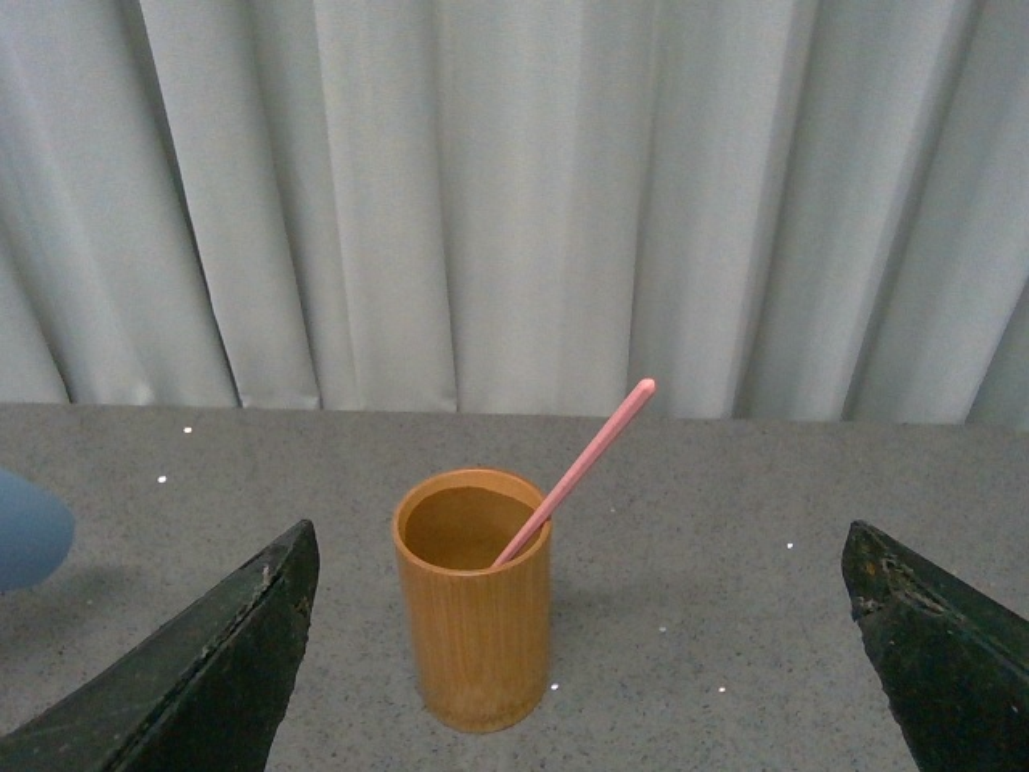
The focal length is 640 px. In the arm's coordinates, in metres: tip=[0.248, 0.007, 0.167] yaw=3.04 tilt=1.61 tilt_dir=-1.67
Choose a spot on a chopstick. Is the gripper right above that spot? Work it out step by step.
Chopstick: pixel (579, 467)
Going straight down, the gripper lands: below the picture
Error right in the picture ~ 0.018 m
Error up in the picture ~ 0.171 m
Picture right, in the arm's axes = (cos(yaw), sin(yaw)) = (cos(3.04), sin(3.04)) = (-0.995, 0.101)
Picture up, in the arm's axes = (-sin(yaw), cos(yaw)) = (-0.101, -0.995)
Move = error right * picture right + error up * picture up = 0.018 * (-0.995, 0.101) + 0.171 * (-0.101, -0.995) = (-0.035, -0.168) m
Target = tip + move = (0.248, 0.007) + (-0.035, -0.168) = (0.213, -0.161) m
Length of the move = sqrt((-0.035)**2 + (-0.168)**2) = 0.172 m
Lined up (within 0.02 m)? 0.172 >= 0.02, so no
